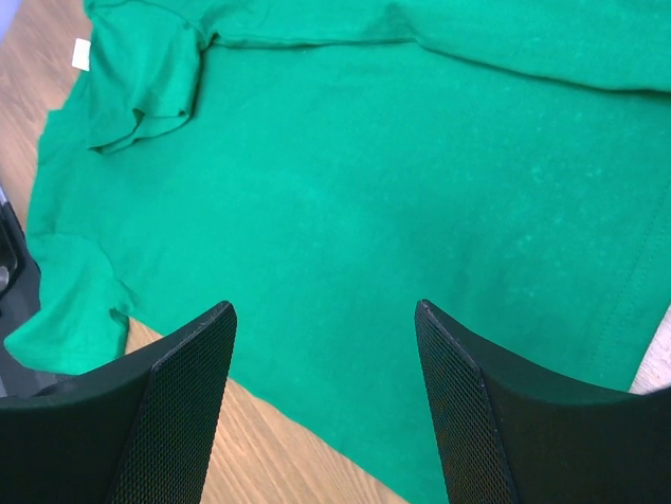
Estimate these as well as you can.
I'm wondering how far the small white tag at (82, 53) is from the spot at pixel (406, 125). Give it in mm.
Answer:
roughly 421mm
I'd like to know the distance between the spot at pixel (292, 383) and the spot at pixel (580, 178). Give it in mm.
Answer:
roughly 226mm
Need depth of the small white tag at (82, 53) from the camera. Give it in mm.
Answer:
roughly 479mm
